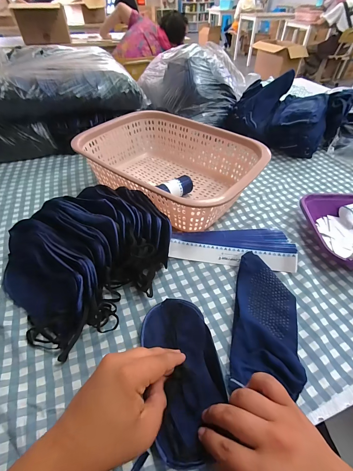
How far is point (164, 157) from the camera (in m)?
0.47
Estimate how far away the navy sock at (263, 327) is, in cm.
33.4
